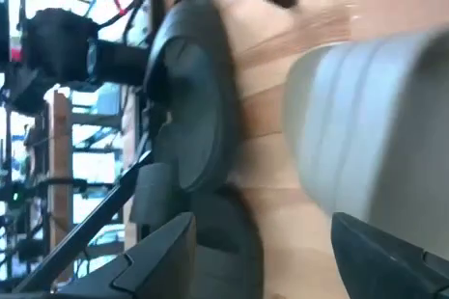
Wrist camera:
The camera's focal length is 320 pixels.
- Report the distance the light grey slide lies ahead of the fingertips along the gripper's heading.
- 0.086 m ahead.
- Would the gripper have to move left or right to meet the light grey slide?
- Easy: right.
- How much do I need to move up or down, in my own frame, to center the gripper on the light grey slide?
- The light grey slide is 0.023 m up.
